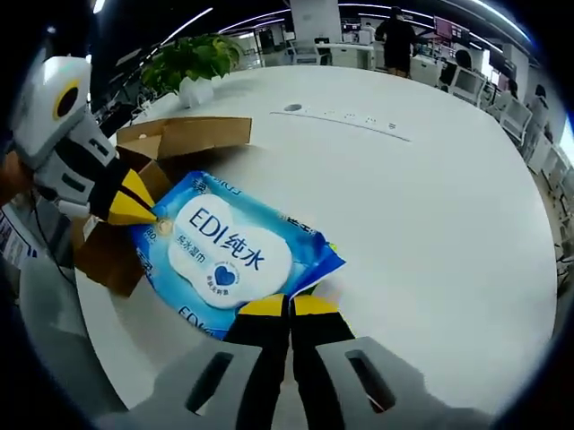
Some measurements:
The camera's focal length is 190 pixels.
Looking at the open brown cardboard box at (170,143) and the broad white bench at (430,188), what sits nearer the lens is the open brown cardboard box.
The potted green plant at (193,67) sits 42.2 centimetres from the camera.
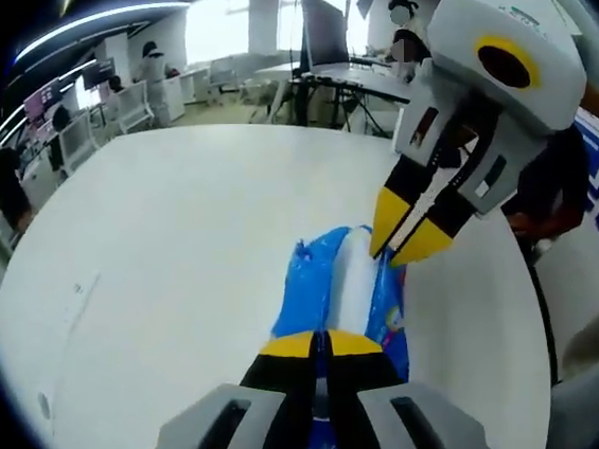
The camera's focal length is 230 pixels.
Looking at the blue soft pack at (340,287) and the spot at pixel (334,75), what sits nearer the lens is the blue soft pack at (340,287).
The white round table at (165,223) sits 25.9 centimetres from the camera.
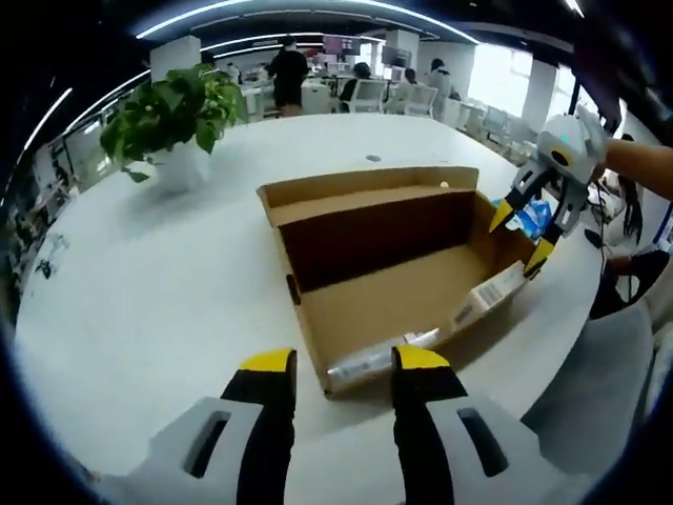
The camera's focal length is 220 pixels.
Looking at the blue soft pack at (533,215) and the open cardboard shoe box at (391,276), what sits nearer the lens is the open cardboard shoe box.
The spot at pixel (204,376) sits 17.3 centimetres from the camera.
